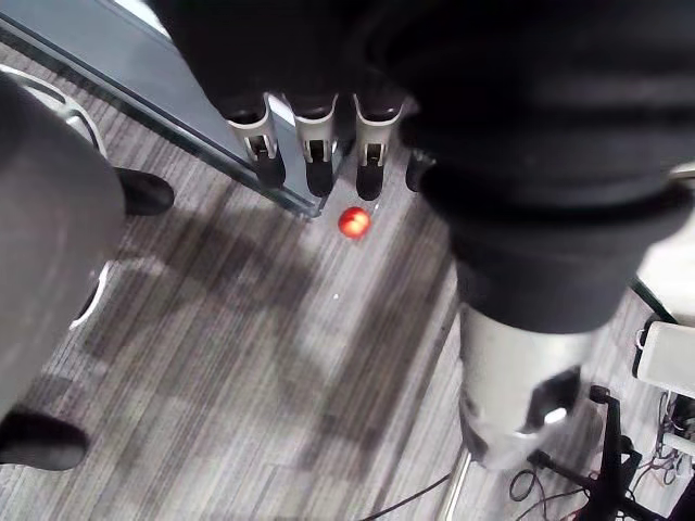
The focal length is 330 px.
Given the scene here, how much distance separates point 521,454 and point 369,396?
2.094ft

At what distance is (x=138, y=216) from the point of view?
1.714 feet

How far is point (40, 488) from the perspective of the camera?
49.6 cm

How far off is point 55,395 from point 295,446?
15.87 inches

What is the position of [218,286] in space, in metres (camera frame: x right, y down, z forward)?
(-0.242, 0.028, 0.574)

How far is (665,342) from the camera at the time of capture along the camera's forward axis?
1.151m

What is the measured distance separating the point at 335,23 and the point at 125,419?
66.9 centimetres

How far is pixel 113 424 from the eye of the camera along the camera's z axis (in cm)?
53.0

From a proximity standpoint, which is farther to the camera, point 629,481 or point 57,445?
point 629,481

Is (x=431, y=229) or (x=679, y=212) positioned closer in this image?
(x=679, y=212)

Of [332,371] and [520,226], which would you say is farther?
[332,371]

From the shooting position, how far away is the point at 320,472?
68.2 cm

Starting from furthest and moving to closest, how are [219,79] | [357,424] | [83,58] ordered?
[357,424]
[83,58]
[219,79]

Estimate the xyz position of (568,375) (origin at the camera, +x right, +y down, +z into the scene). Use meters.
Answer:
(0.056, 0.028, 0.088)

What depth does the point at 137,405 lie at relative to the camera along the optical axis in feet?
1.775

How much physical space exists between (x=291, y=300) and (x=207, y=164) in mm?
275

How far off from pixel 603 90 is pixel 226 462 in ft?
2.378

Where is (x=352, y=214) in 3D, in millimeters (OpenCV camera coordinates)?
(-10, -103, 610)

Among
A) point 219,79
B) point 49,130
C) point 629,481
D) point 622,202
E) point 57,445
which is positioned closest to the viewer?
point 622,202

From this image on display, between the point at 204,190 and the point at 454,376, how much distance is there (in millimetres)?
673

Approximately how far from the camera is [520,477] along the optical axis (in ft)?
3.391

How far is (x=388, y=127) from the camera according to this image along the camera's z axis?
128 mm

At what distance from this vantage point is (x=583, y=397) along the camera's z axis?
108.7 cm
